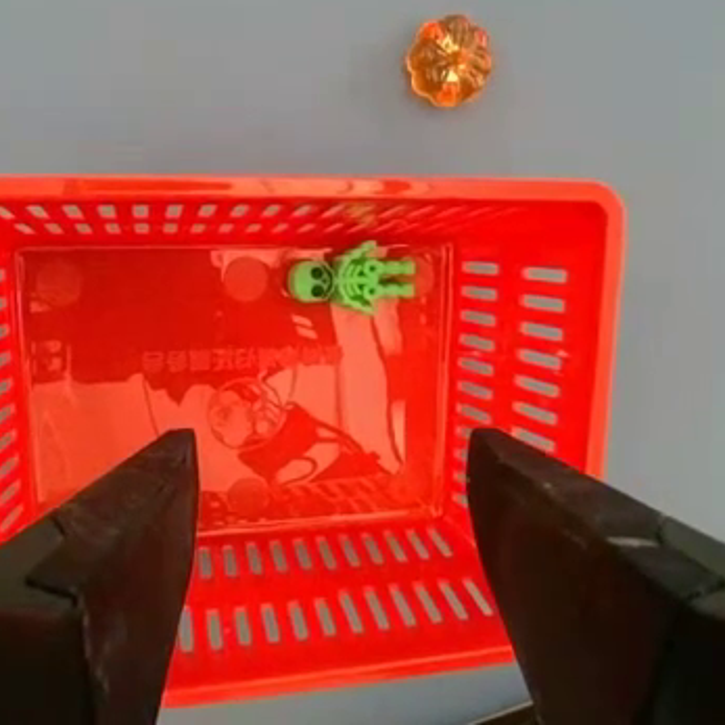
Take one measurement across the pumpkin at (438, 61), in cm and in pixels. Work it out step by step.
True size ~ 2.4 cm
Edge pixels: (406, 61), (492, 61)
Apparent size = 492 - 406 = 86 px
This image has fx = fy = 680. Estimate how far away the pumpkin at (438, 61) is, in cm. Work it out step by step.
Distance from the camera = focal length * true size / apparent size = 680 * 2.4 / 86 = 19.0 cm
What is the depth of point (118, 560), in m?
0.063
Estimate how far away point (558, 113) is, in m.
0.205
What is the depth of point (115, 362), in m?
0.187
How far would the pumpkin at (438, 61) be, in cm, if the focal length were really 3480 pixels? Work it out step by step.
Distance from the camera = focal length * true size / apparent size = 3480 * 2.4 / 86 = 97.1 cm
